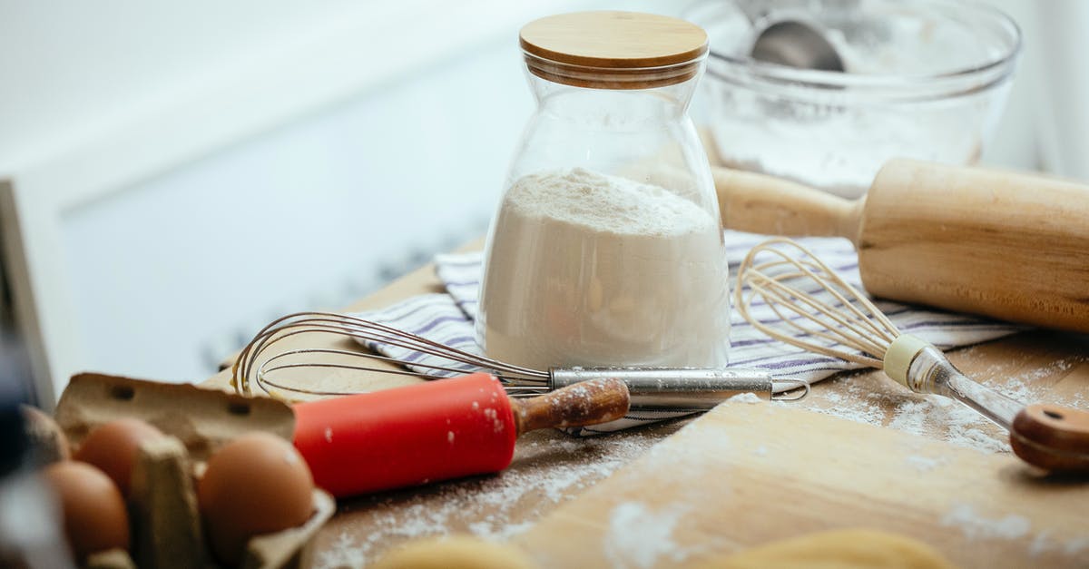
How wide does the brown egg seen at (x=252, y=493) measure?
=> 46 millimeters
Let's figure out how wide the glass jar is.
=> 115 millimeters
how long is the metal whisk wire seen at (x=358, y=331)
=> 170 millimeters
If you measured the longest edge of the wooden jar lid and of the glass jar, which would be greater?
=> The glass jar
Give the depth of the metal whisk wire seen at (x=358, y=331) relative to the camera.
=> 927 millimeters
Which one's further back, the glass jar or the brown egg seen at (x=252, y=493)?
=> The glass jar
